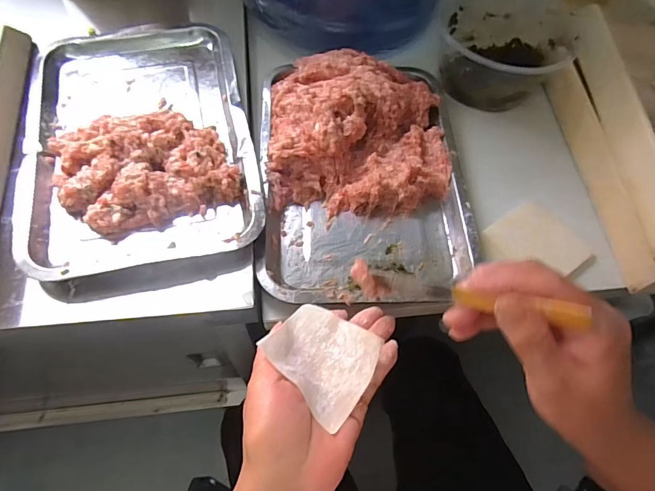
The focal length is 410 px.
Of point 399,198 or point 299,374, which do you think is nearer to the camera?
point 299,374

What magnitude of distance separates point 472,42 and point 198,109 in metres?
0.363

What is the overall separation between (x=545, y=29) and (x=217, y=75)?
39.2cm

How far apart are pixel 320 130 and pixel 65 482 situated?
1007 mm

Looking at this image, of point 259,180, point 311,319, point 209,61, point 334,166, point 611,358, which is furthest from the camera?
point 209,61

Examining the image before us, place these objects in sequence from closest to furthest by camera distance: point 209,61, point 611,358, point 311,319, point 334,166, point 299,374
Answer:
point 611,358
point 299,374
point 311,319
point 334,166
point 209,61

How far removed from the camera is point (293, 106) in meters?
0.434

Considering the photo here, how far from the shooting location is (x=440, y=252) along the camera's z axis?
1.322 ft

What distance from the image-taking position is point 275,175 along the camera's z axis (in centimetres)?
41.6

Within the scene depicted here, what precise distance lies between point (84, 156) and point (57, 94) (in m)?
0.115

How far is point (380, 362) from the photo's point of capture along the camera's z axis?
292 millimetres

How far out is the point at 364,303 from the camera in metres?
0.351

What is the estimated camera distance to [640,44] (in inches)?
18.68

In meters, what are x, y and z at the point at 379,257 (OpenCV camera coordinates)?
(0.050, 0.013, 0.395)

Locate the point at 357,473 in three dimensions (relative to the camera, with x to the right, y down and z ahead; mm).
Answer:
(60, 456, 779)

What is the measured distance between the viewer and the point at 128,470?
0.942 meters

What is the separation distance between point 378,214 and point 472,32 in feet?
1.002

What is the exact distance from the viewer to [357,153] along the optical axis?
1.479ft

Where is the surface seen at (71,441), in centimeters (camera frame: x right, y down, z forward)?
(-59.4, 45.7, 92.0)

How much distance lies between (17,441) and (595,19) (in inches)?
50.19

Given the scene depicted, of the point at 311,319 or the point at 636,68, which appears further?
the point at 636,68

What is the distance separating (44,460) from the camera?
903 mm

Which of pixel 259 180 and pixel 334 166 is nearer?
pixel 259 180
